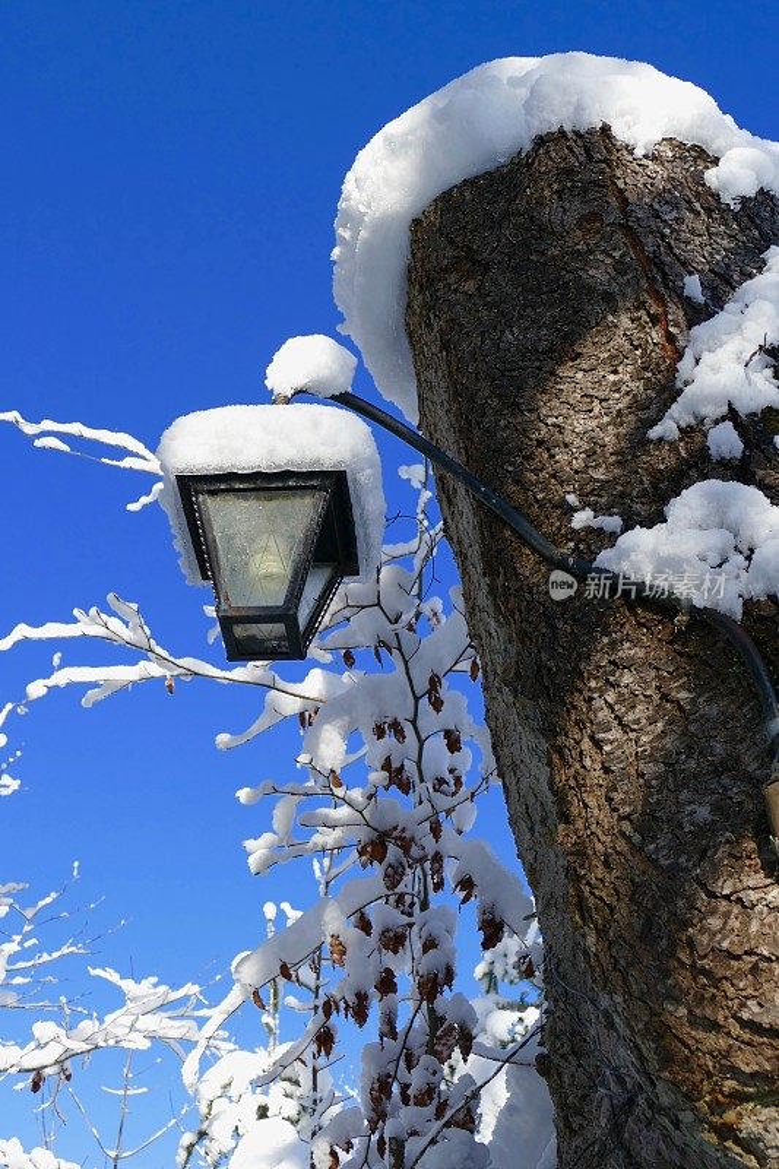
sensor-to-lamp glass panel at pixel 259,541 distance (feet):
6.2
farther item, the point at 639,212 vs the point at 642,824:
point at 639,212
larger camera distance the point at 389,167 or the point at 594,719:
point at 389,167
